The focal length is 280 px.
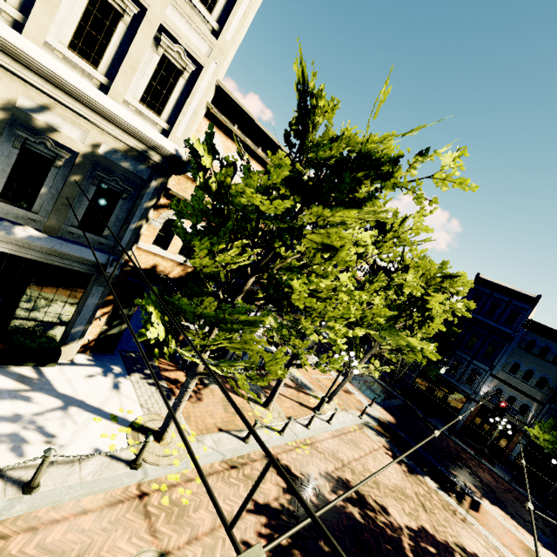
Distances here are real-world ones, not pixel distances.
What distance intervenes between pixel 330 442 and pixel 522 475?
70.8ft

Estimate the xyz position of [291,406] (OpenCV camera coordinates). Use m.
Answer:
(0.66, 6.33, 13.73)

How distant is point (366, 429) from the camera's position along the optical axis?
1611 cm

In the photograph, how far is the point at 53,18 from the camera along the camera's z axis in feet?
18.9

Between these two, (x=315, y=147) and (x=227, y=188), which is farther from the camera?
(x=227, y=188)

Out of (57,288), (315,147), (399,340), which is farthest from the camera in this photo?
(399,340)

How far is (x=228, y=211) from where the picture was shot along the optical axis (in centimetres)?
599

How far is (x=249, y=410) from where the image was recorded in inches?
456

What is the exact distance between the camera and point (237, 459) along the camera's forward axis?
8914 mm

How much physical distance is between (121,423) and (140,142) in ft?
25.4

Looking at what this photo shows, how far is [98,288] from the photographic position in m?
8.55

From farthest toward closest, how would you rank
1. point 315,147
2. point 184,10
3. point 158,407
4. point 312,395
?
point 312,395 → point 158,407 → point 184,10 → point 315,147

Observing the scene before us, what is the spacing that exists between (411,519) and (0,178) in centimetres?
1687

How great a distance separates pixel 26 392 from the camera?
7.11m

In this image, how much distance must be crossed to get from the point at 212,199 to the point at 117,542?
7223 mm

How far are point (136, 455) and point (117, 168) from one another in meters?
7.52

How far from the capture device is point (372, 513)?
390 inches

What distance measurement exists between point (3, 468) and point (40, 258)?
15.5 feet

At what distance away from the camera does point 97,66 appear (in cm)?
659

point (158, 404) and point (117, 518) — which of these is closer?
point (117, 518)

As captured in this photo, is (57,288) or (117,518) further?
(57,288)

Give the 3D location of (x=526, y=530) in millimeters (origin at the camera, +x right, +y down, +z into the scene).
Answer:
(13376, 13563, 14992)

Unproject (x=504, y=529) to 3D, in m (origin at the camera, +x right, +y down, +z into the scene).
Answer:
(11.17, 12.42, 13.77)
